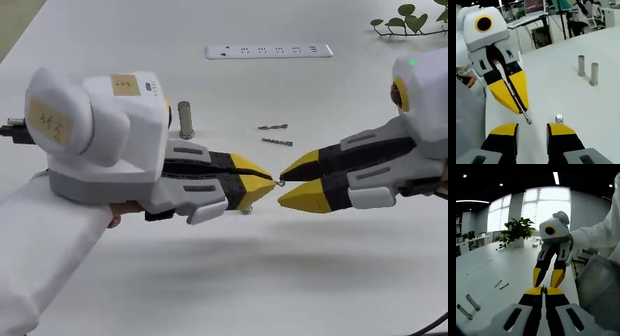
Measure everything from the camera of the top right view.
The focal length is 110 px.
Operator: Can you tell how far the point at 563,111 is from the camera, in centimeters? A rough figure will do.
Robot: 25 centimeters
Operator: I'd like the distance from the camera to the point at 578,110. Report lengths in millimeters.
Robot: 242 millimeters
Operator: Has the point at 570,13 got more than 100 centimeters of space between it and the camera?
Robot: yes
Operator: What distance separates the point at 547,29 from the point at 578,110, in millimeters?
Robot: 781 millimeters
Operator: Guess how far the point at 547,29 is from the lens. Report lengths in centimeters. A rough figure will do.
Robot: 84 centimeters
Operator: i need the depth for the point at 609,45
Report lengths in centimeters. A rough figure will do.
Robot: 46 centimeters
